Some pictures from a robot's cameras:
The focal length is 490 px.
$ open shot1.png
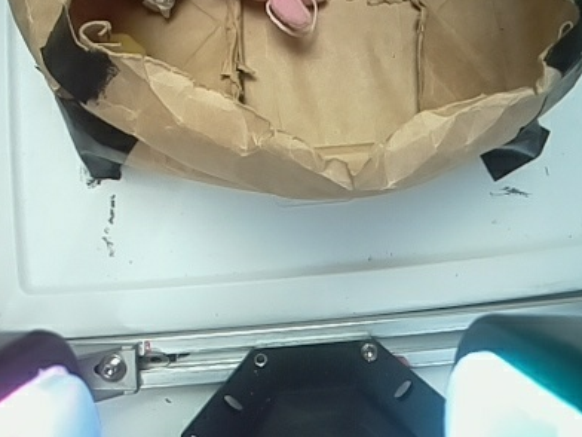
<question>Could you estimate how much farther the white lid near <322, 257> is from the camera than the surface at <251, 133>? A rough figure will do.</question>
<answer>The white lid near <322, 257> sits 12 cm further back.</answer>
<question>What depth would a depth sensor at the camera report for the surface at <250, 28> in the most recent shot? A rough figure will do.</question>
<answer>Close to 28 cm.</answer>
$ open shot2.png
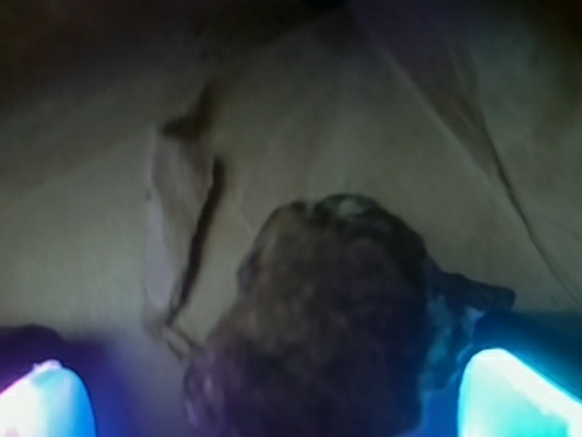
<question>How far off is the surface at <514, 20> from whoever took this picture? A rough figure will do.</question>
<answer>Close to 7 cm.</answer>
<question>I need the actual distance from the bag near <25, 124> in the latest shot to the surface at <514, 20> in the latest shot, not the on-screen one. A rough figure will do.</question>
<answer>Roughly 8 cm in a straight line.</answer>
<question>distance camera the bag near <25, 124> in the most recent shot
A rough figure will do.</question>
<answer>7 cm from the camera.</answer>
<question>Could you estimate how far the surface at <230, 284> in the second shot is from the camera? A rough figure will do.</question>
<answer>Approximately 7 cm.</answer>
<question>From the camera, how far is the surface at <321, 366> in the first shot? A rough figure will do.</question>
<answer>It's about 27 cm away.</answer>
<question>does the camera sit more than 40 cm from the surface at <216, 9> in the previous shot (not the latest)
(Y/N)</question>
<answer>N.</answer>
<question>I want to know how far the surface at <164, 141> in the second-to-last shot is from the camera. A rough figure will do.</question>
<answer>17 cm, roughly.</answer>
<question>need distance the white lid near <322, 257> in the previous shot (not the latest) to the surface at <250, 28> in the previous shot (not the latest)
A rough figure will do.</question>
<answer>Somewhere around 14 cm.</answer>
